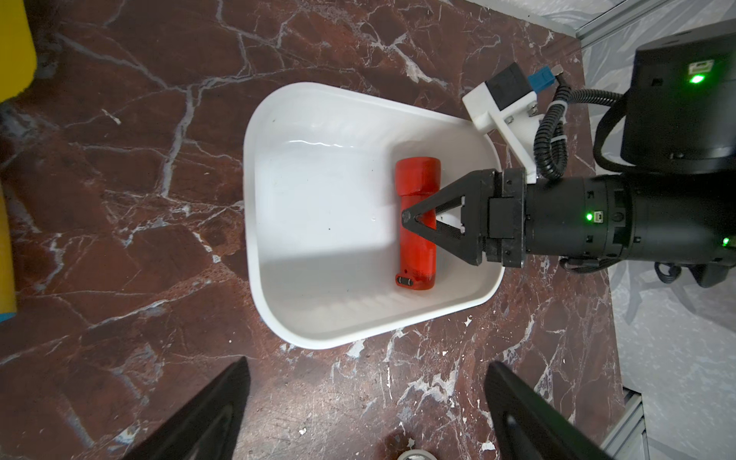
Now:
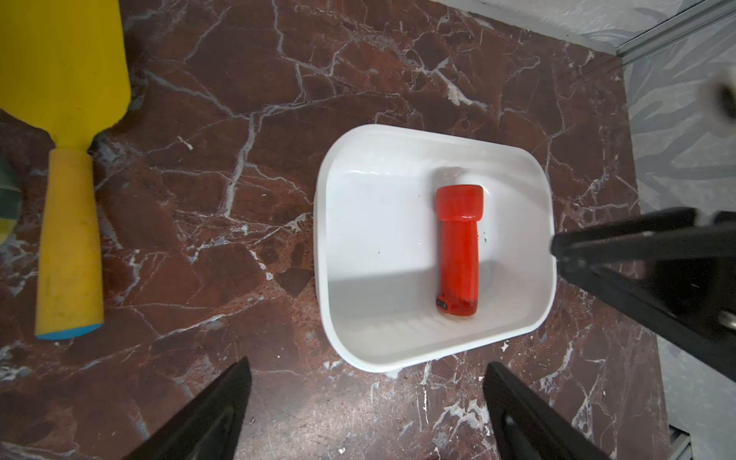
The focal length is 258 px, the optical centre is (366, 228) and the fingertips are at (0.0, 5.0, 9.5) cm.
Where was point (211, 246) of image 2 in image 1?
[147, 228]
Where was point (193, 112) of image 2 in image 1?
[119, 83]
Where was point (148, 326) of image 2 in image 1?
[77, 316]
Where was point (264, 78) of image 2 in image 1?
[202, 48]
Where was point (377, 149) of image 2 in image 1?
[322, 115]
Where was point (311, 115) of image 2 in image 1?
[257, 89]
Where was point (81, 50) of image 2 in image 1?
out of view
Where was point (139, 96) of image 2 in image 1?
[50, 63]
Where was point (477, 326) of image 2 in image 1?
[430, 300]
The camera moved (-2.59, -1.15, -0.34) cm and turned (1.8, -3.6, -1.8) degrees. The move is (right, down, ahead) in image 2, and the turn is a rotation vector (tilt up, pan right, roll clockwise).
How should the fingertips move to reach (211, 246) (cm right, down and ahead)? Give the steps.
Match in image 1: (147, 228)
Lens distortion: small
With the camera's turn undone = (147, 228) rotated by (-1.8, 3.6, 1.8) degrees = (173, 230)
Parallax in x = 173 - 211 = -38 px
Pixels from centre = 173 - 366 = -193 px
Depth = (focal length * move right - pixels from centre * move ahead) / parallax = (258 * (-2.59) - (-193) * (-0.34)) / (-38) = (-668.22 - 65.62) / (-38) = -733.84 / (-38) = 19.3 cm
Right of the camera = (x - centre x) * depth / focal length = (211 - 366) * 19.3 / 258 = -11.6 cm
Down from the camera = (y - centre y) * depth / focal length = (246 - 228) * 19.3 / 258 = 1.3 cm
From the fingertips = (right, down, depth) - fingertips = (-11.6, 1.3, 19.3) - (0.0, 5.0, 9.5) = (-11.6, -3.7, 9.8) cm
Would closing now pinch that exact spot? no
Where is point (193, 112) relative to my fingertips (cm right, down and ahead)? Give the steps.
Match in image 1: (119, 83)
Lens distortion: small
With the camera's turn undone = (119, 83) rotated by (-1.8, 3.6, 1.8) degrees = (156, 94)
Parallax in x = 156 - 193 = -37 px
Pixels from centre = 156 - 366 = -210 px
Depth = (focal length * move right - pixels from centre * move ahead) / parallax = (258 * (-2.59) - (-210) * (-0.34)) / (-37) = (-668.22 - 71.4) / (-37) = -739.62 / (-37) = 20.0 cm
Right of the camera ~ -13.4 cm
Down from the camera ~ -8.5 cm
From the fingertips = (right, down, depth) - fingertips = (-13.4, -8.5, 20.0) - (0.0, 5.0, 9.5) = (-13.4, -13.5, 10.5) cm
Would closing now pinch that exact spot? no
